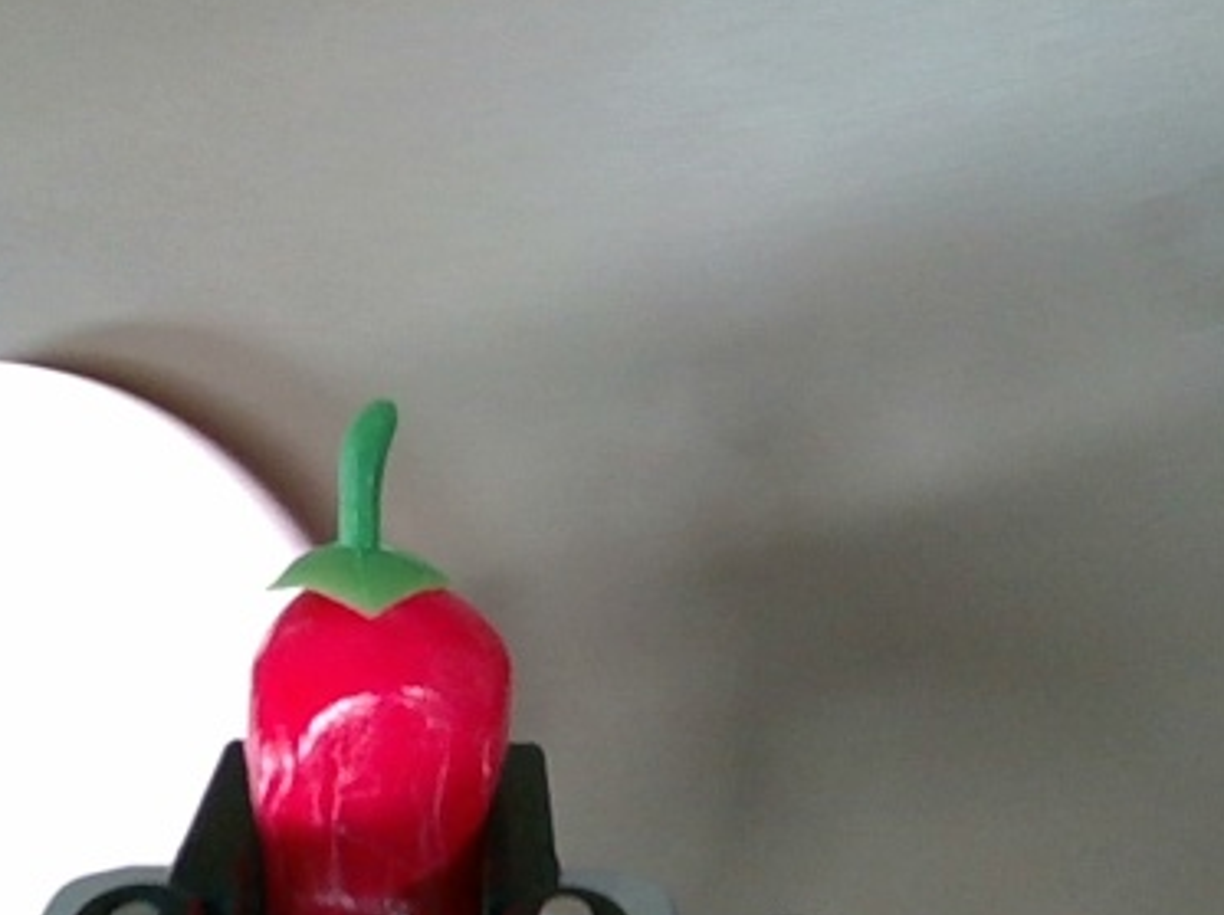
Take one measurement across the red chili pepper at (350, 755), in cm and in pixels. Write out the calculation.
Actual size ≈ 2.8 cm
Opposite edges: (247, 755), (506, 755)
Size in the image = 506 − 247 = 259 px
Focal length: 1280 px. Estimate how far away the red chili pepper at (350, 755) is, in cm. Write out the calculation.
Distance = focal length × actual size ÷ size in the image = 1280 × 2.8 ÷ 259 = 13.8 cm
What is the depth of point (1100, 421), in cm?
25.4
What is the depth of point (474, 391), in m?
0.296
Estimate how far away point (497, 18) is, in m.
0.278
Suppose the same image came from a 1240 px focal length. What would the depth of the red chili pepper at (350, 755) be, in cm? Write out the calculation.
Distance = focal length × actual size ÷ size in the image = 1240 × 2.8 ÷ 259 = 13.4 cm
